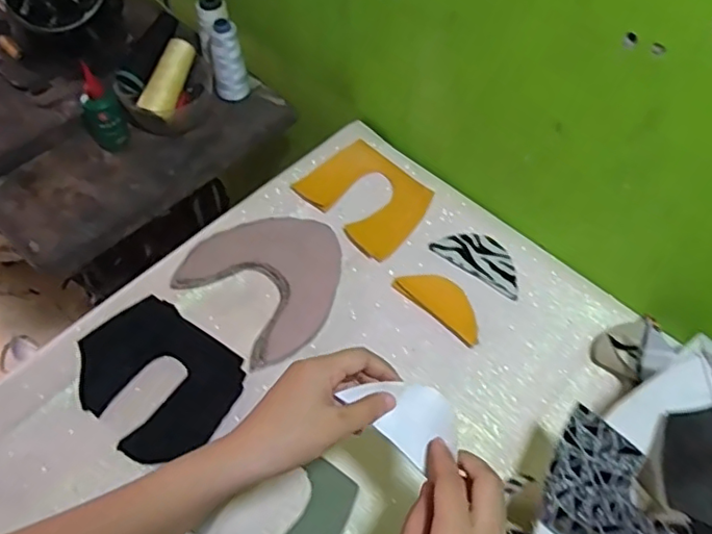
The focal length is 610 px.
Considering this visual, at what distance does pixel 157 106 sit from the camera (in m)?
0.78

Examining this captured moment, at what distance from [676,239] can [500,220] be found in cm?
21.0

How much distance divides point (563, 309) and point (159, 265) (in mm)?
455

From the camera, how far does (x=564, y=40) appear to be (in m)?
0.54

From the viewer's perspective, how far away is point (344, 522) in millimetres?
562

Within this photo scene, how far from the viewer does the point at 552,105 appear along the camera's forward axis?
0.59 metres

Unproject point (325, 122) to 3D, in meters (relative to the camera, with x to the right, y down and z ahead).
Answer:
(-0.047, -0.221, 0.925)

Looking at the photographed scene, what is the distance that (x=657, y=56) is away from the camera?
486mm

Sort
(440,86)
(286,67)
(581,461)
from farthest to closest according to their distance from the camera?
1. (286,67)
2. (440,86)
3. (581,461)

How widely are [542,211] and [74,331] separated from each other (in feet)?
1.72

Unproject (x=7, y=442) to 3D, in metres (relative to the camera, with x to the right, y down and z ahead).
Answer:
(-0.328, 0.166, 0.594)

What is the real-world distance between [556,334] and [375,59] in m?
0.40

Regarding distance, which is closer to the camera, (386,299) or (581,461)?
(581,461)

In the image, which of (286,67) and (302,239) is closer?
(302,239)

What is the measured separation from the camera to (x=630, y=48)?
19.67 inches

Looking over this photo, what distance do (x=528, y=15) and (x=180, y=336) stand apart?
46.8 cm

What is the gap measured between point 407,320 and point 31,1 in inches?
22.84

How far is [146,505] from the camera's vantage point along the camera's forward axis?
364 millimetres

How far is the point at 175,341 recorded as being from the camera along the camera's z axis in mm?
645

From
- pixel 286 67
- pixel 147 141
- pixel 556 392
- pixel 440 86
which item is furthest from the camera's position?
pixel 286 67

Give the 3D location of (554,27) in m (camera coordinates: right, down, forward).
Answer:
(0.180, -0.217, 0.540)

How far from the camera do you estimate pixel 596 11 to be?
500 mm

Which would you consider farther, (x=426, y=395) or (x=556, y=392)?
(x=556, y=392)
